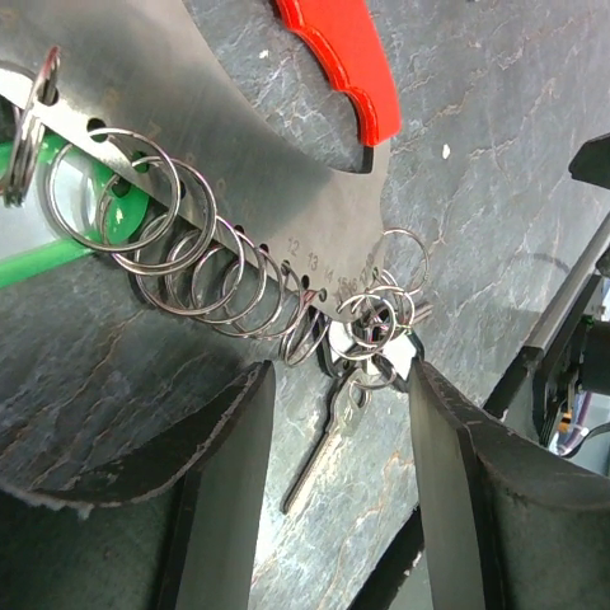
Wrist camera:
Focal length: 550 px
**With +z pointing forward from the camera, does the key at pixel 347,400 have the lesser z coordinate compared with the green tag at pixel 3,244?**
No

**If every pixel's y is replaced by the image height minus y, which side of the green tag at pixel 3,244 does the key at pixel 347,400 land on, right or left?**
Right

**Where should a robot be, left or right of the green tag at pixel 3,244, to pull it away from the side edge of the picture it's nearest?**
Right

**If someone said the key at pixel 347,400 is nearer the camera than the green tag at pixel 3,244, would they be wrong or right?**
Wrong

